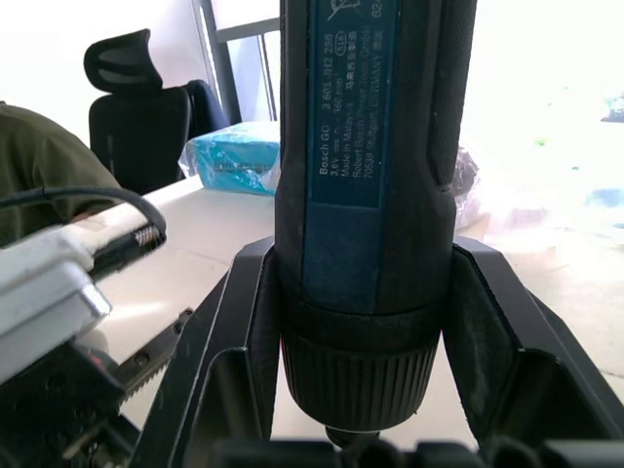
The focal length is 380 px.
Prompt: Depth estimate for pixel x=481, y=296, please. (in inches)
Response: About 2.6 in

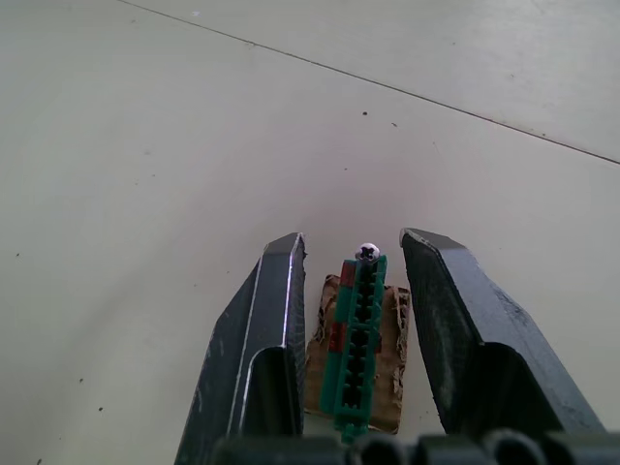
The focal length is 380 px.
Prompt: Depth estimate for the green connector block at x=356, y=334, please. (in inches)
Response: About 3.7 in

